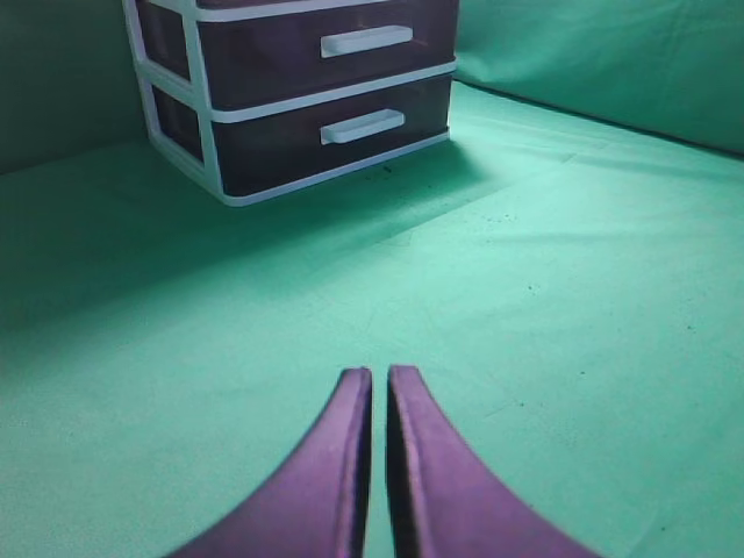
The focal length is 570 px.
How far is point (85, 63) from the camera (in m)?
0.680
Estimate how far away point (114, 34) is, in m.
0.686
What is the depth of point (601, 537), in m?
0.312
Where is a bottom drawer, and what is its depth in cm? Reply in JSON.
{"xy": [270, 151], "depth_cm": 62.1}
